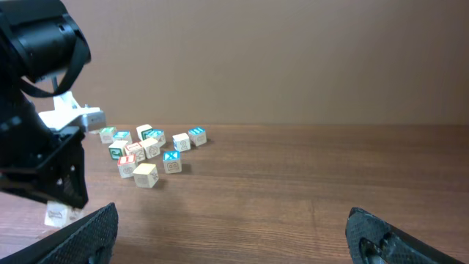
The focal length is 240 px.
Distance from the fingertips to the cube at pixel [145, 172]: 0.341 metres.
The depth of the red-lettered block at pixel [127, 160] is 0.439 metres.
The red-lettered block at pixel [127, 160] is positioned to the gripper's left.
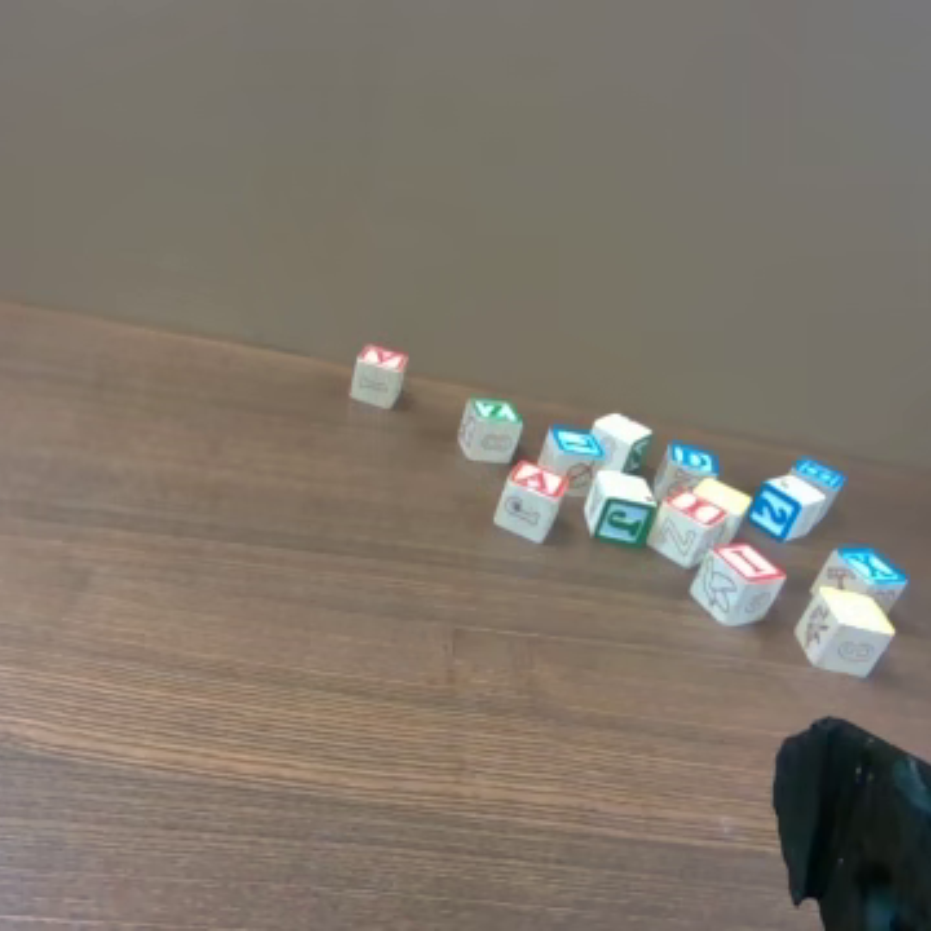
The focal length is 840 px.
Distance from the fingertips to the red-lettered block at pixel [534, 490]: 0.372 metres.
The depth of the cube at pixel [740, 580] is 0.427 metres.
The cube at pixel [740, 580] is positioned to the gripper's right.
